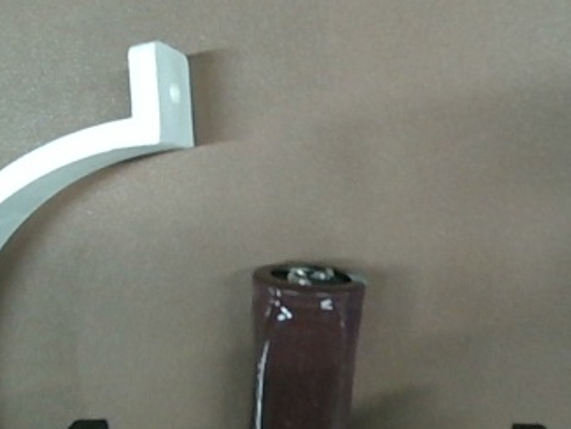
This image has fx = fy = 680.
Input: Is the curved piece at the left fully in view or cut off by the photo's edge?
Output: Cut off by the edge
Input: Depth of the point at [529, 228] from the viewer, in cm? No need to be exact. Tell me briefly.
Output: Depth: 18 centimetres.
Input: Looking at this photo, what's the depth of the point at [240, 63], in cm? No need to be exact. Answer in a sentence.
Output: That's 19 centimetres.
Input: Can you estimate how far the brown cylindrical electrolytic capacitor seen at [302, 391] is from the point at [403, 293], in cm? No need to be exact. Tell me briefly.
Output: approx 4 centimetres
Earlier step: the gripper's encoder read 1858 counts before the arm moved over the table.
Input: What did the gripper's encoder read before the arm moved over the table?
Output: 1858 counts
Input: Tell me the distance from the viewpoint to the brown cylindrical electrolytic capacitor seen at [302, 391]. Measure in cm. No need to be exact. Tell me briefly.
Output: 17 centimetres.
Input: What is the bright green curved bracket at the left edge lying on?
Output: The curved bracket is white, not green; it's on a brown surface.
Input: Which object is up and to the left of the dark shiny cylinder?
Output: A pale curved piece with a hole in its end tab is up and to the left of it.
